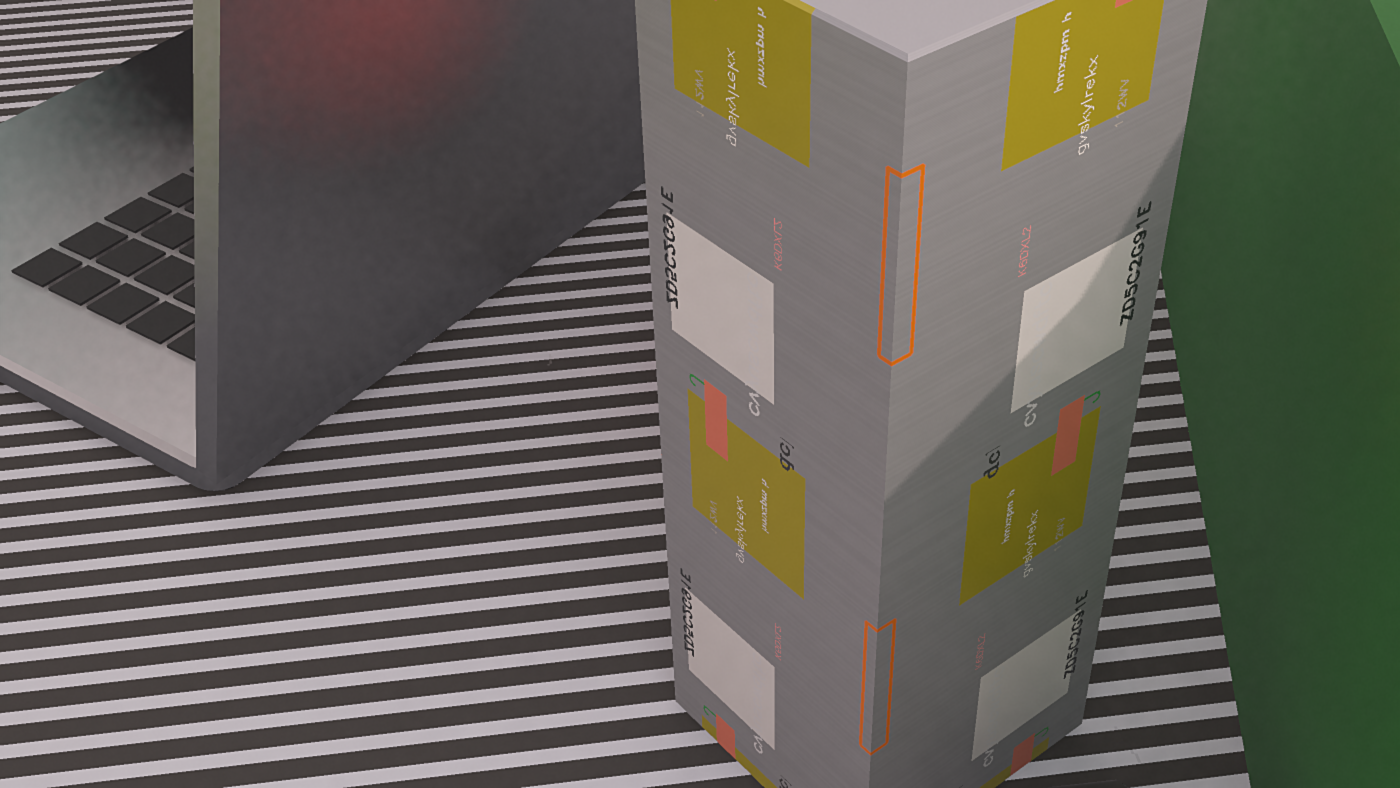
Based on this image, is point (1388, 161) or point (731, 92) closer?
point (731, 92)

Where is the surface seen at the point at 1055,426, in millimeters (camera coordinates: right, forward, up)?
(68, 318, -6)

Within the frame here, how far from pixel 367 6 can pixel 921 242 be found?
0.593 feet

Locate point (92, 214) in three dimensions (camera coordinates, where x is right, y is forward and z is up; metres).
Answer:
(-0.209, 0.569, 0.062)

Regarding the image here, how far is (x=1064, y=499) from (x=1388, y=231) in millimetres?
80

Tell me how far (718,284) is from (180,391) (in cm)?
24.2

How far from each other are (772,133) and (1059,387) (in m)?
0.080

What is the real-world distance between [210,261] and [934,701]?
20.1 cm

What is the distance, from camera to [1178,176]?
519mm

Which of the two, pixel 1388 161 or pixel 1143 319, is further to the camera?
pixel 1143 319

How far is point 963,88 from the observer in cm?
25.0

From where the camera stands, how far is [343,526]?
18.06 inches

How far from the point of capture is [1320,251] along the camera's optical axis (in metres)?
0.343

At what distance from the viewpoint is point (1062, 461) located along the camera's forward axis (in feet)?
1.070

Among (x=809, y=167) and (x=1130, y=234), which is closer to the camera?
(x=809, y=167)

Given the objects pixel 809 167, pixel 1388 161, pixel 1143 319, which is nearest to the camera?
pixel 809 167

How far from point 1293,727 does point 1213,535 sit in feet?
0.323

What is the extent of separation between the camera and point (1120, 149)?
0.935ft

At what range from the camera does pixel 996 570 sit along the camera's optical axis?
331mm

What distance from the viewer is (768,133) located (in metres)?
0.274

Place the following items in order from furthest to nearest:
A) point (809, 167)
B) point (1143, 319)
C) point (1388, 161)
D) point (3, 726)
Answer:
point (3, 726), point (1143, 319), point (1388, 161), point (809, 167)

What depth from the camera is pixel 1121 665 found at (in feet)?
1.347

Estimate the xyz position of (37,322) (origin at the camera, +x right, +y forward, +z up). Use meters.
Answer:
(-0.208, 0.519, 0.022)
